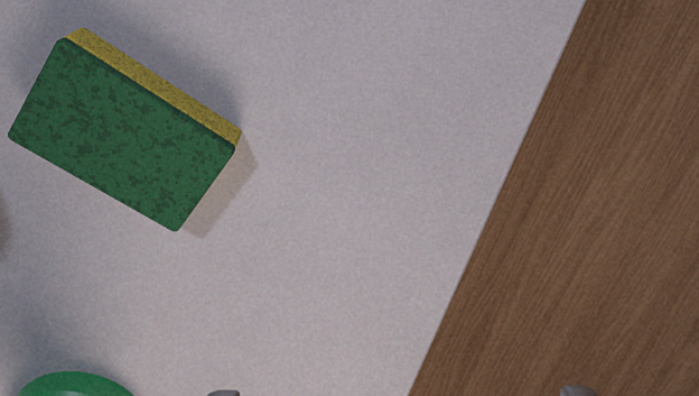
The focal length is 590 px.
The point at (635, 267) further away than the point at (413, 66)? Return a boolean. true
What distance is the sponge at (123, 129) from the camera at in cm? 28.5cm
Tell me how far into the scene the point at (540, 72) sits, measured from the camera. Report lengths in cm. 30.3cm
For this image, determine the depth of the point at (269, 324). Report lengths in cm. 38.0cm
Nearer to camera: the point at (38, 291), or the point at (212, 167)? the point at (212, 167)
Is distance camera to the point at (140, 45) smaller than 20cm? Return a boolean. false
